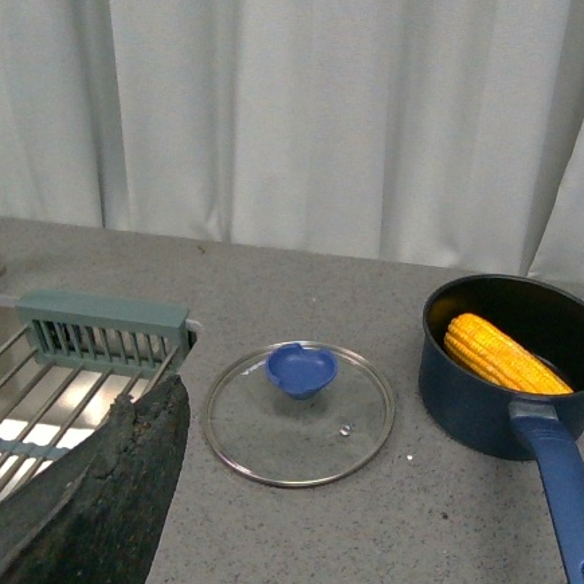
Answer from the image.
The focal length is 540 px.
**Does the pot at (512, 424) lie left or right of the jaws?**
Right.

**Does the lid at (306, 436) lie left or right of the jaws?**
Left.

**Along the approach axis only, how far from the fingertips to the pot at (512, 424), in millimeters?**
Approximately 211 millimeters.

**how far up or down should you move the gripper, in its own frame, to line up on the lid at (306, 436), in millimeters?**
Down 264 millimeters.

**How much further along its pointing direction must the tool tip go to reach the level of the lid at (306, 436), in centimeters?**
Approximately 25.8 centimeters.

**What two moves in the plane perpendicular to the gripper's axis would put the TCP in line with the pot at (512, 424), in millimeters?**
Right 102 millimeters / down 206 millimeters.

